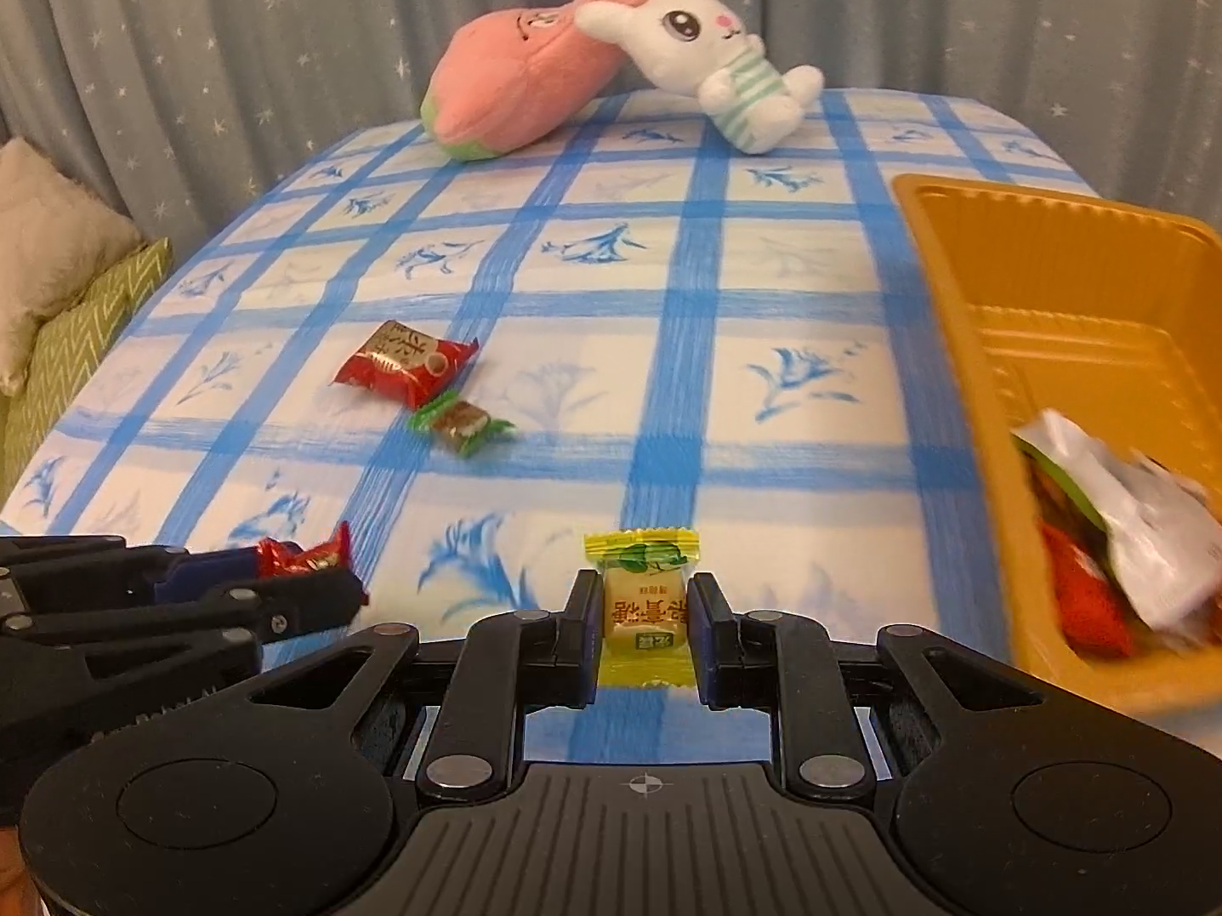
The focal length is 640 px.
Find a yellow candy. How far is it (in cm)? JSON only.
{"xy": [645, 609], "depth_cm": 13.5}
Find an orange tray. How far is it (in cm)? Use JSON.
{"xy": [970, 256], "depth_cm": 29.3}
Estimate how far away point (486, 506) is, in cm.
25.0
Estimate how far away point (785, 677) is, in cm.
7.6
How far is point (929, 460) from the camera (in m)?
0.242
